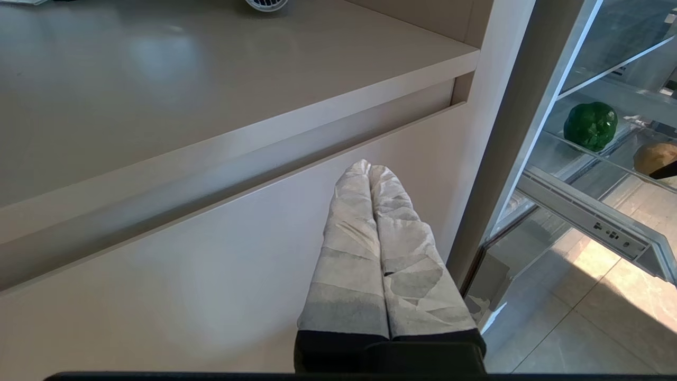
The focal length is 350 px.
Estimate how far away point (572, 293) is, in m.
1.467
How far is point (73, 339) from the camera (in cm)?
22.7
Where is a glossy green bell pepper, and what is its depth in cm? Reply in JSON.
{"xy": [591, 126], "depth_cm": 58.5}
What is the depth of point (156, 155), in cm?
19.2
